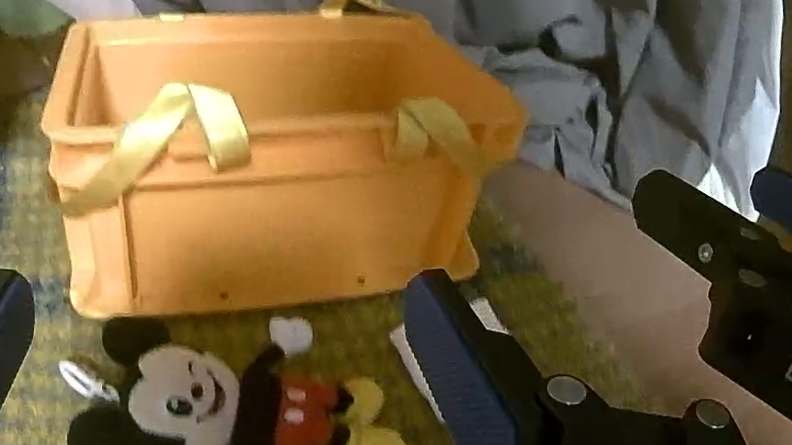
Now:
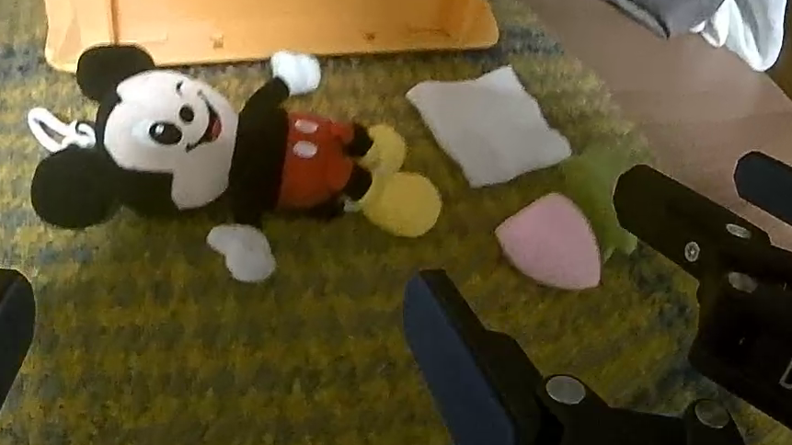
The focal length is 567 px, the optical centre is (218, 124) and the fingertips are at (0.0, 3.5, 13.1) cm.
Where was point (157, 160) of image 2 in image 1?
[173, 427]
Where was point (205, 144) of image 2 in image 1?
[212, 416]
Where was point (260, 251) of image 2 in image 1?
out of view
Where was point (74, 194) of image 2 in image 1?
[102, 442]
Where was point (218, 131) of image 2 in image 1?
[222, 403]
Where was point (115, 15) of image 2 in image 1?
[133, 271]
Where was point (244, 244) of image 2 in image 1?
out of view
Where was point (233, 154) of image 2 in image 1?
[234, 420]
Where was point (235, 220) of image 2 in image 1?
out of view
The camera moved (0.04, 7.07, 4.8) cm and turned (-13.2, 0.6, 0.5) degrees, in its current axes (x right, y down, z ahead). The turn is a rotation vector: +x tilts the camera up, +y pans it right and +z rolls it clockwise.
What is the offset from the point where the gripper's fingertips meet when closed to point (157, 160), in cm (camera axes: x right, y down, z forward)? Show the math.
Same point in image 1: (173, 427)
Lens distortion: too large to triangulate
Depth by eye ≈ 21.5 cm
Right of the camera = (x - centre x) × depth / focal length = (157 - 218) × 21.5 / 567 = -2.3 cm
Down from the camera = (y - centre y) × depth / focal length = (160 - 124) × 21.5 / 567 = 1.4 cm
Offset = (right, down, depth) - fingertips = (-2.3, 1.4, 21.5) - (0.0, 3.5, 13.1) = (-2.3, -2.1, 8.4) cm
Between the fingers? no
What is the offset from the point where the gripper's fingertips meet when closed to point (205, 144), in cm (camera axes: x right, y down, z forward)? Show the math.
Same point in image 1: (212, 416)
Lens distortion: too large to triangulate
Depth by eye ≈ 21.9 cm
Right of the camera = (x - centre x) × depth / focal length = (205 - 218) × 21.9 / 567 = -0.5 cm
Down from the camera = (y - centre y) × depth / focal length = (144 - 124) × 21.9 / 567 = 0.8 cm
Offset = (right, down, depth) - fingertips = (-0.5, 0.8, 21.9) - (0.0, 3.5, 13.1) = (-0.5, -2.7, 8.8) cm
Between the fingers? no
